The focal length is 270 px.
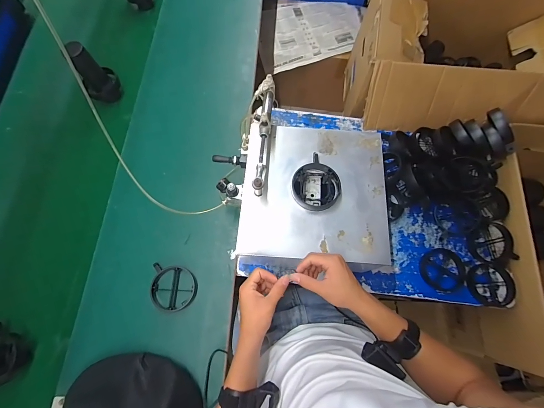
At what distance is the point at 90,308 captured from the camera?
0.60m

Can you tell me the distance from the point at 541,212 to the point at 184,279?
136.4 centimetres

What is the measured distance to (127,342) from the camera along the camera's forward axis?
1.921 feet

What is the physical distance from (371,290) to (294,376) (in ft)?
1.02

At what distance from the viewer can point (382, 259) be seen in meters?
0.53

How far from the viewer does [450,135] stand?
0.71 m

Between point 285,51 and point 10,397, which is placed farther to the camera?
point 285,51

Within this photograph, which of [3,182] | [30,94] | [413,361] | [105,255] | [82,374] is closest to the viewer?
[413,361]

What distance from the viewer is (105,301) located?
61.3 centimetres

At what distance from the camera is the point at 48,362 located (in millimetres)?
608

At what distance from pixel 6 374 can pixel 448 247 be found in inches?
40.63

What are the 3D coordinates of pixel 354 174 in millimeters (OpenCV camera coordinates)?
(178, -65, 582)

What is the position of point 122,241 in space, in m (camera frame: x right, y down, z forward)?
(-0.360, 0.090, 0.648)

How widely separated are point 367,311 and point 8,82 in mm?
1219

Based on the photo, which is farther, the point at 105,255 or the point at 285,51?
the point at 285,51

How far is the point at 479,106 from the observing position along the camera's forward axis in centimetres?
74.7

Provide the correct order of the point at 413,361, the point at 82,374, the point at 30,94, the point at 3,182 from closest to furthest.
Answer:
1. the point at 413,361
2. the point at 82,374
3. the point at 3,182
4. the point at 30,94

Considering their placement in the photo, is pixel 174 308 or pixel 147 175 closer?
pixel 174 308

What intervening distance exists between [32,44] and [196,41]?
0.53 meters

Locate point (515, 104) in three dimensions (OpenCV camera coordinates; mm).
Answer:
(675, -275, 746)

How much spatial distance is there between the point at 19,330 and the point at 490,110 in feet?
4.21

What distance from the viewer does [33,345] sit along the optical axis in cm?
60.0

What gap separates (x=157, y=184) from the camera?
0.70 m
